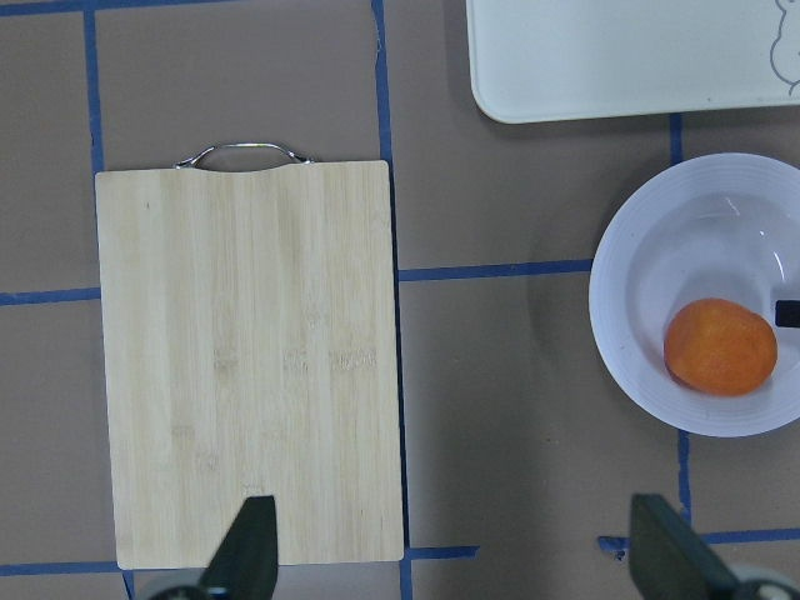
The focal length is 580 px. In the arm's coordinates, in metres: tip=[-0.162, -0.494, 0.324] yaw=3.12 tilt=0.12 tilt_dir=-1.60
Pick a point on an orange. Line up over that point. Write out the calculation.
Orange: pixel (720, 346)
Where the gripper would land: (421, 371)
Gap right in the picture ≈ 0.218 m
Gap up in the picture ≈ 0.021 m
Picture right, in the arm's axes = (cos(yaw), sin(yaw)) = (cos(3.12), sin(3.12)) = (-1.000, 0.022)
Picture up, in the arm's axes = (-sin(yaw), cos(yaw)) = (-0.022, -1.000)
Move = gap right * picture right + gap up * picture up = 0.218 * (-1.000, 0.022) + 0.021 * (-0.022, -1.000) = (-0.218, -0.016) m
Goal = tip + move = (-0.162, -0.494) + (-0.218, -0.016) = (-0.380, -0.510) m
Length of the move = sqrt((-0.218)^2 + (-0.016)^2) = 0.219 m
Lined up already (within 0.02 m)? 0.219 >= 0.02, so no
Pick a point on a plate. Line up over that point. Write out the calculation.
Plate: pixel (709, 228)
Where the gripper would land: (421, 371)
Gap right in the picture ≈ 0.237 m
Gap up in the picture ≈ 0.114 m
Picture right, in the arm's axes = (cos(yaw), sin(yaw)) = (cos(3.12), sin(3.12)) = (-1.000, 0.022)
Picture up, in the arm's axes = (-sin(yaw), cos(yaw)) = (-0.022, -1.000)
Move = gap right * picture right + gap up * picture up = 0.237 * (-1.000, 0.022) + 0.114 * (-0.022, -1.000) = (-0.240, -0.109) m
Goal = tip + move = (-0.162, -0.494) + (-0.240, -0.109) = (-0.402, -0.603) m
Length of the move = sqrt((-0.240)^2 + (-0.109)^2) = 0.264 m
Lined up already (within 0.02 m)? 0.264 >= 0.02, so no
